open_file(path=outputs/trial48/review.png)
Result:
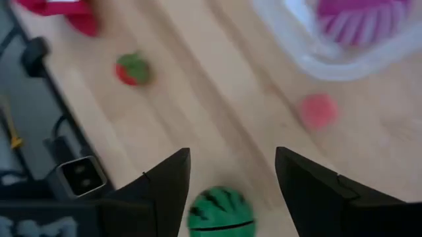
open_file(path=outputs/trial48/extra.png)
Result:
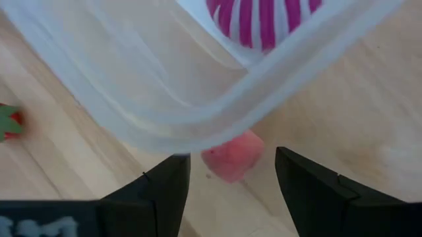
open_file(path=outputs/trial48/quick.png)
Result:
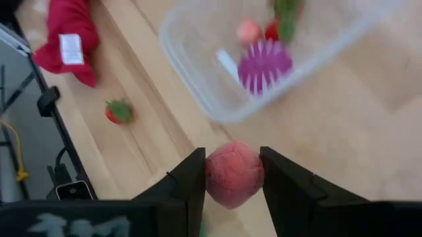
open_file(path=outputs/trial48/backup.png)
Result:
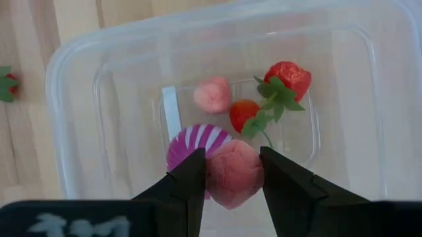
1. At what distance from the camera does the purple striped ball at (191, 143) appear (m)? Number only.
0.143
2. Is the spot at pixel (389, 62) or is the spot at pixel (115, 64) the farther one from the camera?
spot at pixel (115, 64)
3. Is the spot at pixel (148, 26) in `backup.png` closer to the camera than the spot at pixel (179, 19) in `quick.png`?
Yes
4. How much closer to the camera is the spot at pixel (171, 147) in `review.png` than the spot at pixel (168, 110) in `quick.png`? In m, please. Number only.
0.051
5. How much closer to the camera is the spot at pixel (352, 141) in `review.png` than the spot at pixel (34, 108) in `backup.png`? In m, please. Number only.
0.029
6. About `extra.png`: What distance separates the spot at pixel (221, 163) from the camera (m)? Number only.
0.118
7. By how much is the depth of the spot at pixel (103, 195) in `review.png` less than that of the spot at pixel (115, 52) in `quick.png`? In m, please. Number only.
0.068
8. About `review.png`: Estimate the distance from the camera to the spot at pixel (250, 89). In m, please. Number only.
0.203
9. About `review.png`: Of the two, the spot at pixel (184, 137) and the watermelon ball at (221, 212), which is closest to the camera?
watermelon ball at (221, 212)
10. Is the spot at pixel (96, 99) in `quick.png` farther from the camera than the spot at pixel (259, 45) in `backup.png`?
Yes
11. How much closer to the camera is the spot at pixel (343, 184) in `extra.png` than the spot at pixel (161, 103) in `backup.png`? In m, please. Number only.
0.122
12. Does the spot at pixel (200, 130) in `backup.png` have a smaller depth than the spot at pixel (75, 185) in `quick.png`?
Yes
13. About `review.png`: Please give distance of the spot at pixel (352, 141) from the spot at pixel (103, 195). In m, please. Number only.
0.280
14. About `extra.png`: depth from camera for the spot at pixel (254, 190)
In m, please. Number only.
0.125
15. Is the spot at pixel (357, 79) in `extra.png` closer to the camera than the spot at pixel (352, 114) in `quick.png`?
Yes
